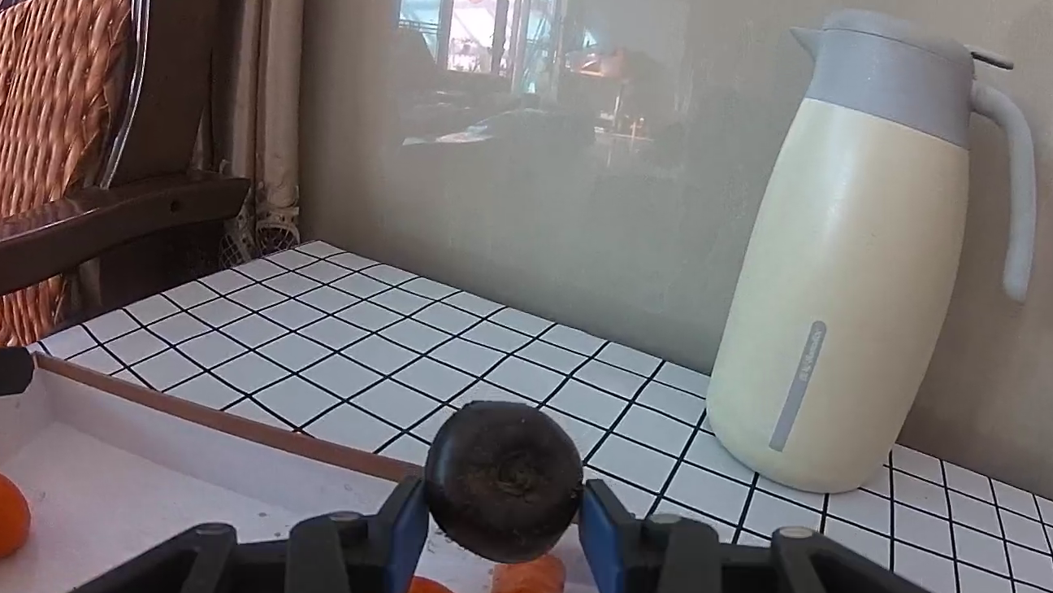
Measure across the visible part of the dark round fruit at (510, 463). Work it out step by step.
Physical span ≈ 3.7 cm
Opposite edges: (467, 549), (538, 409)
Apparent span = sqrt((538 - 467)^2 + (549 - 409)^2) = 157 px
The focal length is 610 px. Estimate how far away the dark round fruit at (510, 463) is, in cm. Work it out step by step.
Distance = focal length * physical span / apparent span = 610 * 3.7 / 157 = 14.4 cm
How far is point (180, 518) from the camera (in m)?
0.246
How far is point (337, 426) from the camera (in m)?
0.336
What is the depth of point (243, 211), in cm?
61.7
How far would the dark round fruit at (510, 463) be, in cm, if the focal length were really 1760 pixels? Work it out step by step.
Distance = focal length * physical span / apparent span = 1760 * 3.7 / 157 = 41.5 cm
